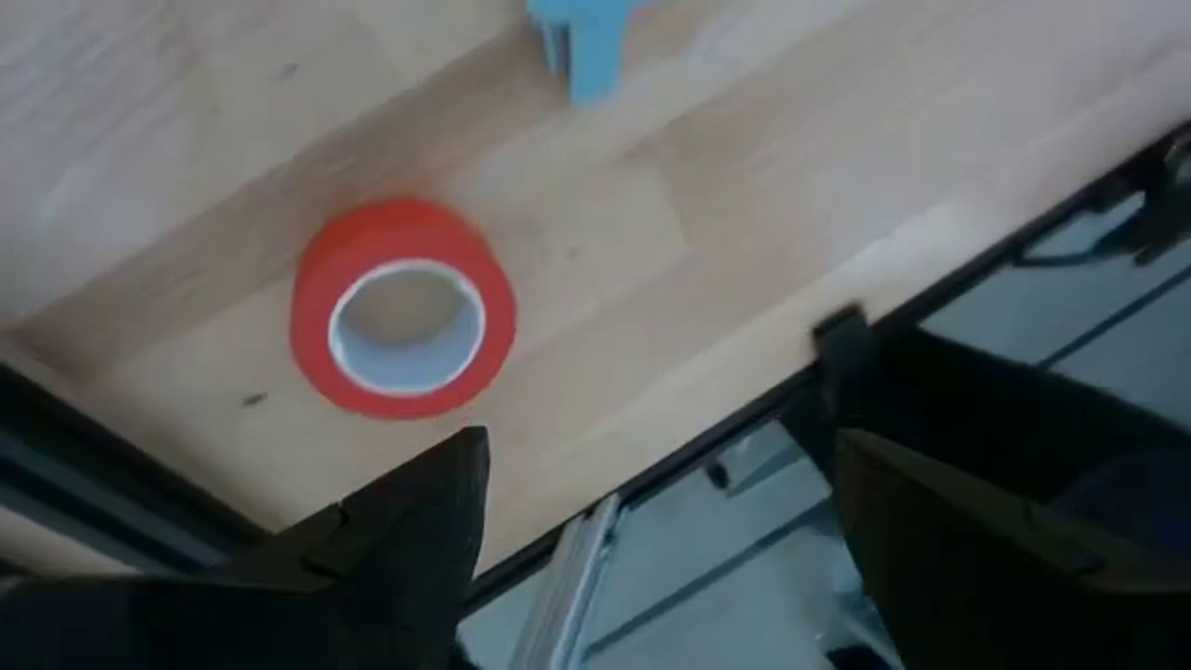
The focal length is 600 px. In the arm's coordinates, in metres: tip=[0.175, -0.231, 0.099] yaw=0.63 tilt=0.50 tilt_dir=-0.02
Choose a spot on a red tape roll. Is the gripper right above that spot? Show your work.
Red tape roll: at (401, 308)
Where the gripper would land: (498, 218)
Gap right in the image ≈ -0.035 m
Gap up in the image ≈ -0.024 m
Image right, in the arm's axes = (cos(yaw), sin(yaw)) = (cos(0.63), sin(0.63)) = (0.808, 0.589)
Image up, in the arm's axes = (-sin(yaw), cos(yaw)) = (-0.589, 0.808)
Move = gap right × image right + gap up × image up = -0.035 × (0.808, 0.589) + (-0.024) × (-0.589, 0.808) = (-0.014, -0.040) m
Goal = tip + move = (0.175, -0.231) + (-0.014, -0.040) = (0.161, -0.271) m
Length of the move = √((-0.014)² + (-0.040)²) = 0.042 m
Lined up (within 0.02 m)? 0.042 ≥ 0.02, so no
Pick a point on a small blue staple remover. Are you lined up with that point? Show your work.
Small blue staple remover: at (587, 47)
Where the gripper would land: (498, 218)
Gap right in the image ≈ 0.023 m
Gap up in the image ≈ 0.050 m
Image right, in the arm's axes = (cos(yaw), sin(yaw)) = (cos(0.63), sin(0.63)) = (0.808, 0.589)
Image up, in the arm's axes = (-sin(yaw), cos(yaw)) = (-0.589, 0.808)
Move = gap right × image right + gap up × image up = 0.023 × (0.808, 0.589) + 0.050 × (-0.589, 0.808) = (-0.011, 0.054) m
Goal = tip + move = (0.175, -0.231) + (-0.011, 0.054) = (0.164, -0.177) m
Length of the move = √((-0.011)² + 0.054²) = 0.055 m
Lined up (within 0.02 m)? 0.055 ≥ 0.02, so no
